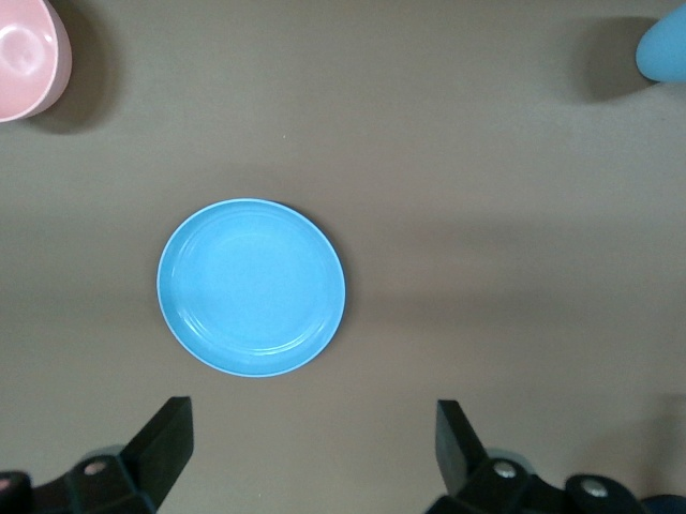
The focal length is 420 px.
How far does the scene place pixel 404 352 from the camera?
0.483m

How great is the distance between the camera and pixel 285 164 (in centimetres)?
43.0

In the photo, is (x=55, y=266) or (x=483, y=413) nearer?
(x=55, y=266)

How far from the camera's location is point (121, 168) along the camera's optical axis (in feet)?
1.410

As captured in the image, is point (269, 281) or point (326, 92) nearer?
point (326, 92)

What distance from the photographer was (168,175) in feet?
1.416

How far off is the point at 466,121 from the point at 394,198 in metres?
0.106

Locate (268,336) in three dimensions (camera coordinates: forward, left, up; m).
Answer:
(0.473, 0.088, -0.089)

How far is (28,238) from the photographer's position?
0.446 m

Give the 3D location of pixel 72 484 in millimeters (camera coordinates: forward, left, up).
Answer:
(100, 66, -55)

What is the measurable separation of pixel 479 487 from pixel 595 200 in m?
0.433

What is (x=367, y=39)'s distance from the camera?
401 mm

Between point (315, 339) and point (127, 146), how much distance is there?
285mm

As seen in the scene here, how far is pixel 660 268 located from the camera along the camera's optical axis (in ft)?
1.512

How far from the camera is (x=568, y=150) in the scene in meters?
0.429

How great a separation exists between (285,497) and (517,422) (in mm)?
309

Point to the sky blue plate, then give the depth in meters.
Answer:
[251,286], 0.460 meters

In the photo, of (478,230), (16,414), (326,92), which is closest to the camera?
(326,92)
